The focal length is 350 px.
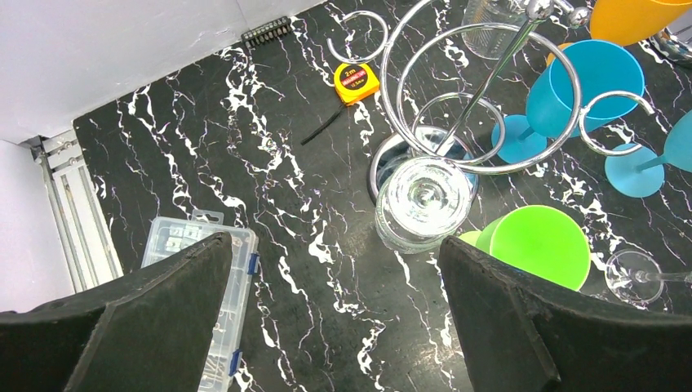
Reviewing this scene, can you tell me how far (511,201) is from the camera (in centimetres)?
47.2

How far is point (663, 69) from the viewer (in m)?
0.50

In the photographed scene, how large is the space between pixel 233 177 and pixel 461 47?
1.265 ft

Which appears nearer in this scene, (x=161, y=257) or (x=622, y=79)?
(x=622, y=79)

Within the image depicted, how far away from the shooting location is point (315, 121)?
0.51m

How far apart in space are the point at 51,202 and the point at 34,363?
63.6 cm

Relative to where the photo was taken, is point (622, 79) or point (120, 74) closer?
point (622, 79)

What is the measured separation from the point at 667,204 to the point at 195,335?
59.1cm

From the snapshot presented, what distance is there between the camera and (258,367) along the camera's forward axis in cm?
44.6

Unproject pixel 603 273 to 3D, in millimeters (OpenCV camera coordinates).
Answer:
(337, 95, 445)

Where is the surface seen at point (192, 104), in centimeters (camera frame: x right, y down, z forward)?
(-22.2, -14.3, 52.9)

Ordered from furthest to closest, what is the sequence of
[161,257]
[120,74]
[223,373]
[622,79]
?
[120,74] → [161,257] → [223,373] → [622,79]

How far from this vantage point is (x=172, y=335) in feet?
0.32

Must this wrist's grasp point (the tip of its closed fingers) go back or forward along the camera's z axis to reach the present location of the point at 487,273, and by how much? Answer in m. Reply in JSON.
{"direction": "back", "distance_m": 0.048}

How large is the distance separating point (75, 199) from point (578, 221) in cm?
72.0

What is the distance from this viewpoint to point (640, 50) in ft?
1.66

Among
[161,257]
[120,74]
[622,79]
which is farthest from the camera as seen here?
[120,74]

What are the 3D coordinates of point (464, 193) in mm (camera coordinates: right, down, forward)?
(85, -4, 238)

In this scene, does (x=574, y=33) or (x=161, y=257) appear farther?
(x=574, y=33)

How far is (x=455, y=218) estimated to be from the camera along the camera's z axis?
0.23m

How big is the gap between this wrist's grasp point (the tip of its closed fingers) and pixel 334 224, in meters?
0.33

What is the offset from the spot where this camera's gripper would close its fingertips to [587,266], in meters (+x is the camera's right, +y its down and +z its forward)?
(0.209, 0.038, 0.141)

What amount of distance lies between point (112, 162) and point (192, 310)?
1.662 feet

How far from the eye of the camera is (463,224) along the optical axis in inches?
18.46

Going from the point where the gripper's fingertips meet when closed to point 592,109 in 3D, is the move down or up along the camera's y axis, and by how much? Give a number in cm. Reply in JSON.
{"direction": "up", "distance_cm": 10.9}

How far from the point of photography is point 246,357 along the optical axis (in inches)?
17.71

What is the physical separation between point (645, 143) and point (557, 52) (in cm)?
32.2
